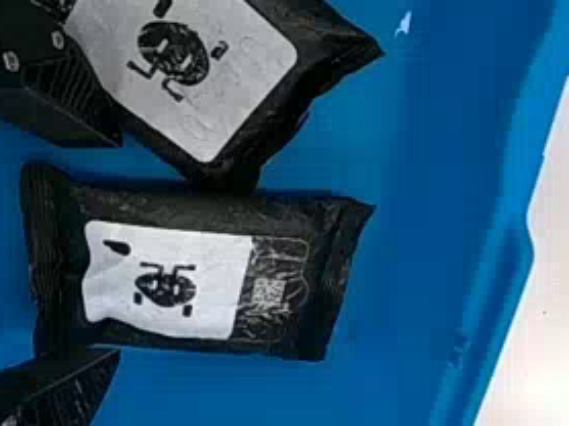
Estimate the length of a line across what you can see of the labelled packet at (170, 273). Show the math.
Real size ≈ 13.9 cm
Edges: (29, 257), (344, 293)
Size in the image = √((344 - 29)² + (293 - 257)²) = 317 px
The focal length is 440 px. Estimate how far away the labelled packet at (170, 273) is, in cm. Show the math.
Depth = focal length × real size / size in the image = 440 × 13.9 / 317 = 19.3 cm
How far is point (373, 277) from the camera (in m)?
0.225
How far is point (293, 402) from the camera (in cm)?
21.4
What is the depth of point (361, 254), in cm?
22.4
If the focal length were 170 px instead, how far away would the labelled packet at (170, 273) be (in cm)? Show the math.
Depth = focal length × real size / size in the image = 170 × 13.9 / 317 = 7.5 cm
